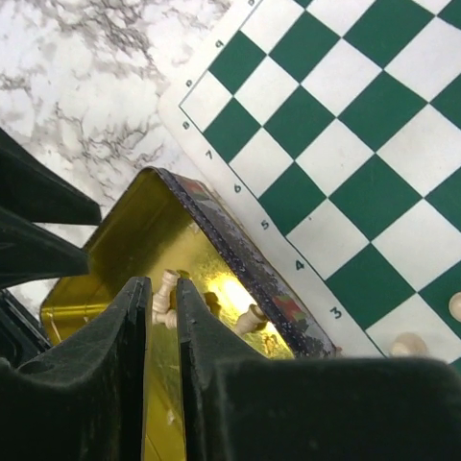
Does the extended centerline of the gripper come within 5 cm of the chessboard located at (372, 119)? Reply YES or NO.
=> NO
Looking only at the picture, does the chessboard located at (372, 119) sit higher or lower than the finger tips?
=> higher
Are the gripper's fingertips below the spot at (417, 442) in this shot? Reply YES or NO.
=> NO
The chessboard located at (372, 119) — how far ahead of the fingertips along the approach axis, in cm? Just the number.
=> 13
